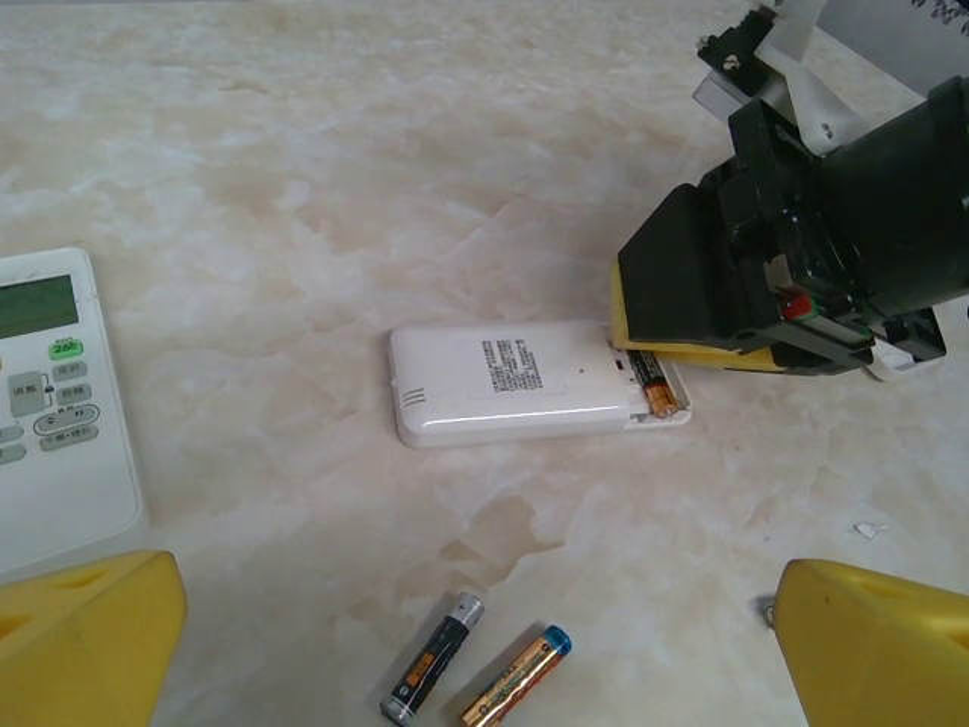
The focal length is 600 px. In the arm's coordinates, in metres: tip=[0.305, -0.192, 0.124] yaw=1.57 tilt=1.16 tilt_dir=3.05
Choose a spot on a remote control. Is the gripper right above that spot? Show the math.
Remote control: at (515, 382)
Where the gripper would land: (404, 709)
Gap right in the image ≈ 0.033 m
Gap up in the image ≈ 0.115 m
Image right, in the arm's axes = (cos(yaw), sin(yaw)) = (cos(1.57), sin(1.57)) = (0.001, 1.000)
Image up, in the arm's axes = (-sin(yaw), cos(yaw)) = (-1.000, 0.001)
Move = gap right × image right + gap up × image up = 0.033 × (0.001, 1.000) + 0.115 × (-1.000, 0.001) = (-0.115, 0.033) m
Goal = tip + move = (0.305, -0.192) + (-0.115, 0.033) = (0.190, -0.159) m
Length of the move = √((-0.115)² + 0.033²) = 0.120 m
Lined up (within 0.02 m)? 0.120 ≥ 0.02, so no
